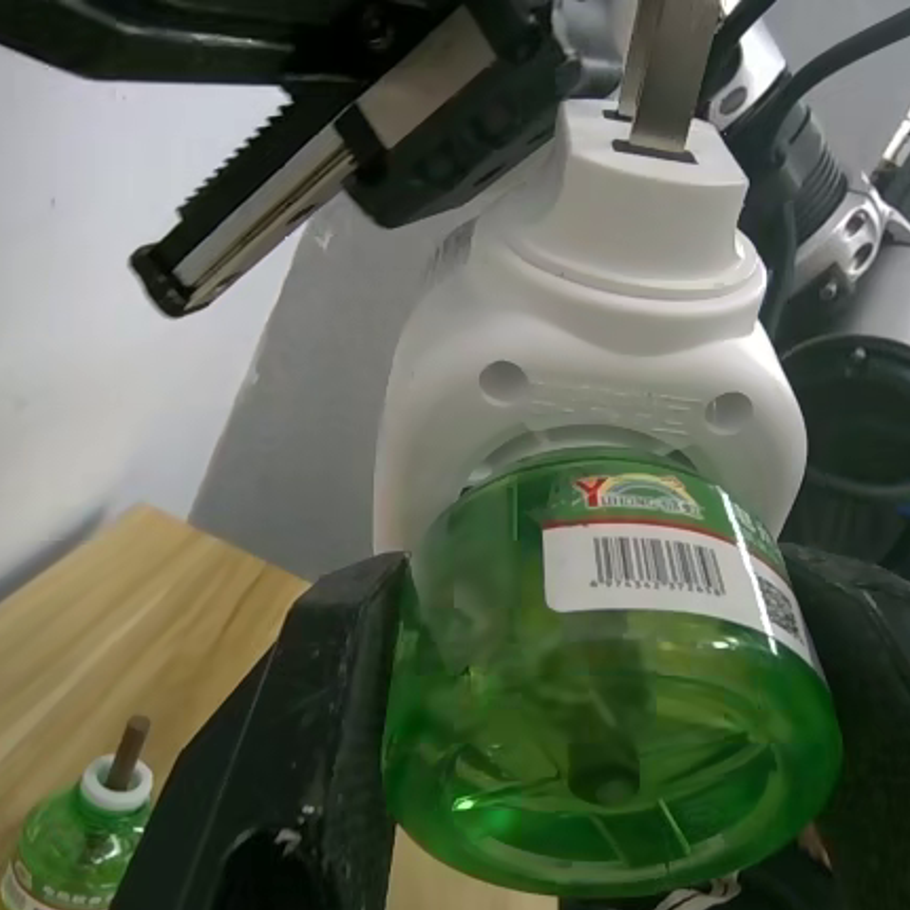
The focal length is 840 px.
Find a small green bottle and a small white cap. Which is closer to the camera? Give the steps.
Small green bottle: at (613, 718), depth ≈ 7.0 cm
Small white cap: at (102, 797), depth ≈ 30.3 cm
Compare the depths: 7.0 < 30.3
Answer: small green bottle
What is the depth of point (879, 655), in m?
0.071
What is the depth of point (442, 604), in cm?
7.8
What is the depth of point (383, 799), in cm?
7.5
